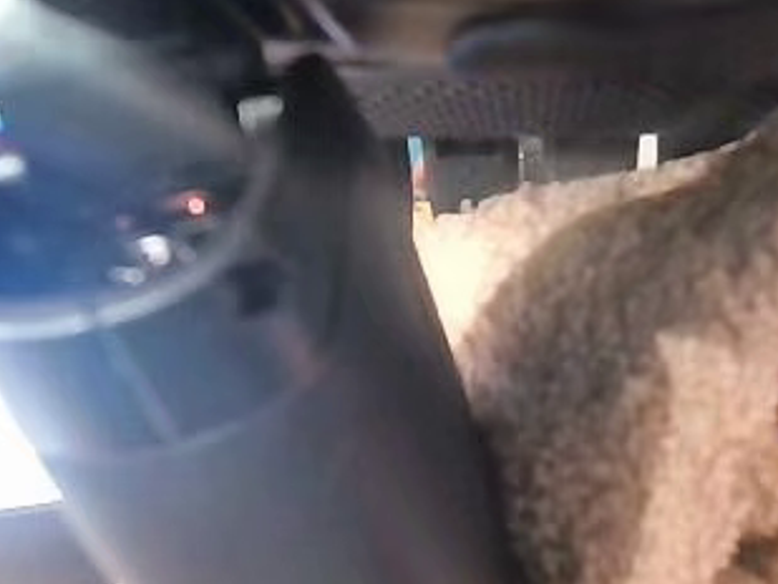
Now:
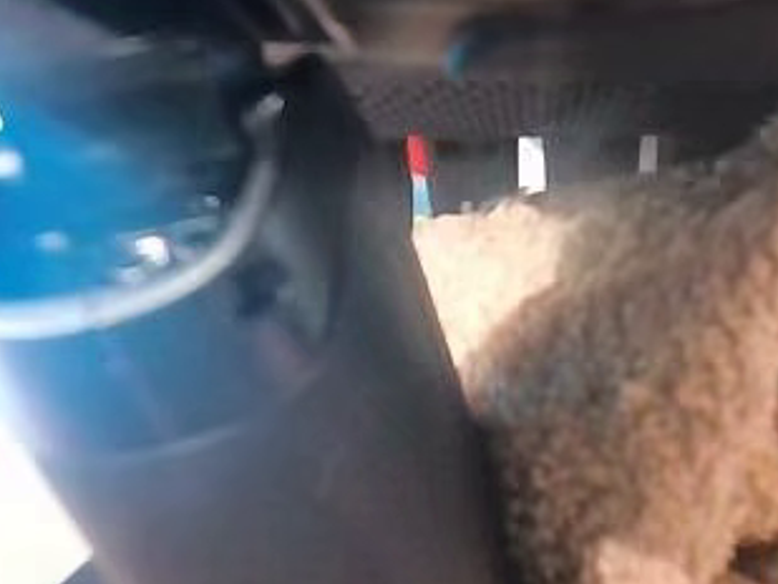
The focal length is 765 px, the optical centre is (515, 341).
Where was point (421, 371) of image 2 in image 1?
on the gripper
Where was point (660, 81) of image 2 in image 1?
on the gripper
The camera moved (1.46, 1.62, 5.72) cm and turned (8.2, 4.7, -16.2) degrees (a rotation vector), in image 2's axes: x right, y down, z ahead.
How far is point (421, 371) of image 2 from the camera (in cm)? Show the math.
In image 1: it moves with the camera, so can't triangulate
Depth by eye ~ 7.1 cm
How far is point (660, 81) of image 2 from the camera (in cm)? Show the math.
In image 1: it moves with the camera, so can't triangulate
Depth by eye ~ 6.3 cm
